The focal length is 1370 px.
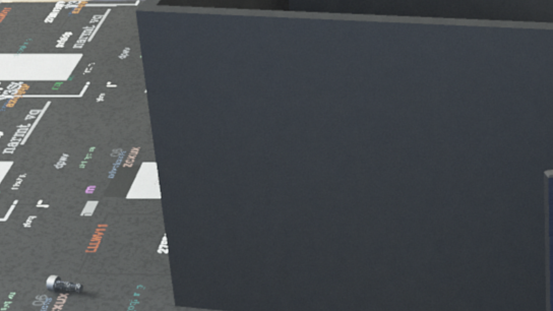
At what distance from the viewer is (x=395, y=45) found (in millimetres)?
810

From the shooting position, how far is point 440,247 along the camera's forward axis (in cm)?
86.9

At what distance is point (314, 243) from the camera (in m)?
0.89

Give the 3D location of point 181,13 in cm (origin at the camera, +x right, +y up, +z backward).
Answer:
(-5.8, 8.6, -84.0)

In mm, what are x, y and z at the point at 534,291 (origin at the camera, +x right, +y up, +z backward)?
(164, -86, -866)

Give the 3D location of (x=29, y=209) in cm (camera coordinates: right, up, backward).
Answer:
(-19.3, -4.3, -108.5)

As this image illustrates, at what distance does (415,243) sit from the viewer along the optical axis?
0.87 meters

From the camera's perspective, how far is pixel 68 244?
40.74 inches

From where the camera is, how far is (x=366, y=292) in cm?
90.2

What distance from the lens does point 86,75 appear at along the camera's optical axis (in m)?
1.30

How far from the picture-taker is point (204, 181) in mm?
895

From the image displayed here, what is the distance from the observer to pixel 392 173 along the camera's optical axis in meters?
0.85
